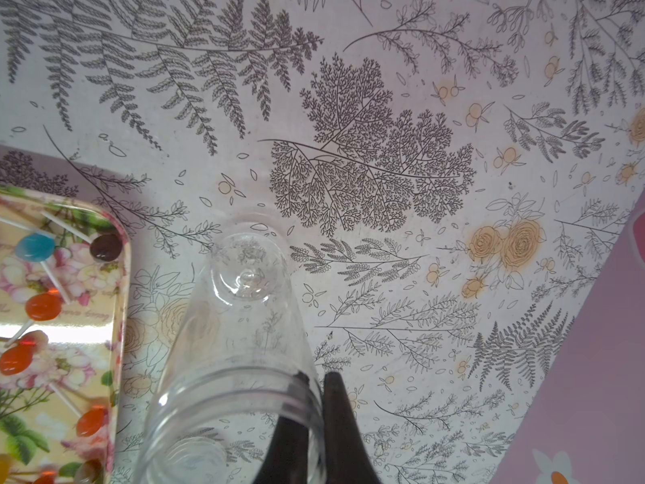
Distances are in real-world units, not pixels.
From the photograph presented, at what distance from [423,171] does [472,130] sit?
0.152ft

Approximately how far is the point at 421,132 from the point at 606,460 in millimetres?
401

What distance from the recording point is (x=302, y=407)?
0.079 meters

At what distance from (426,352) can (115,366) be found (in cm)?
24.8

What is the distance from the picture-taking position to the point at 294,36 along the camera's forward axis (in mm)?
155

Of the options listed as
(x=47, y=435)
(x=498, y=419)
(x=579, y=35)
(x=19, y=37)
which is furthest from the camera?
(x=498, y=419)

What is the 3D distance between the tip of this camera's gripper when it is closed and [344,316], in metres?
0.126

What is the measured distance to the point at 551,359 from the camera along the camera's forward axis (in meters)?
0.314

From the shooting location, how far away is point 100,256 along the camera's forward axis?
0.146 m

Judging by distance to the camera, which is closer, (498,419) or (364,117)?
(364,117)

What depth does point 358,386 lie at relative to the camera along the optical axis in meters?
0.247

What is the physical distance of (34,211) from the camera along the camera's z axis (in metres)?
0.142

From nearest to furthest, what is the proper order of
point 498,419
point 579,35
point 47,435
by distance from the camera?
point 47,435
point 579,35
point 498,419

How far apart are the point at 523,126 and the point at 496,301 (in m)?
0.145

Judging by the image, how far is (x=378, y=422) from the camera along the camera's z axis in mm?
269

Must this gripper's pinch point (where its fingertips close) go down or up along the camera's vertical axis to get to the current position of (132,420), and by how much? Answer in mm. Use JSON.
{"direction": "down", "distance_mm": 73}

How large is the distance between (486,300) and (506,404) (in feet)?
0.479

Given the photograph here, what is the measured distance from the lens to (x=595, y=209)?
10.36 inches

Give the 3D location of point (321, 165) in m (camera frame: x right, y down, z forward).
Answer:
(-0.001, -0.048, 0.180)

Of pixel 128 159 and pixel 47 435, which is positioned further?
pixel 47 435

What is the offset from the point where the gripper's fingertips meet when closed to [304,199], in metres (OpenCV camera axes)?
(-0.010, -0.077, 0.087)

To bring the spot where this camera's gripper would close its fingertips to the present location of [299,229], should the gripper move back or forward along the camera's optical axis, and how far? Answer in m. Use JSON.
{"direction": "forward", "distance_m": 0.093}

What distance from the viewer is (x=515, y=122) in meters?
0.212

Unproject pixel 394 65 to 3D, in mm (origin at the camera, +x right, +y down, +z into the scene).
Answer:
(46, -106, 174)

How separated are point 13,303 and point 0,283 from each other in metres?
0.012

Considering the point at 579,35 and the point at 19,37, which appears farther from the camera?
the point at 579,35

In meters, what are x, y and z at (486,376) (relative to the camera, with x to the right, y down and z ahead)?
(0.173, 0.132, 0.293)
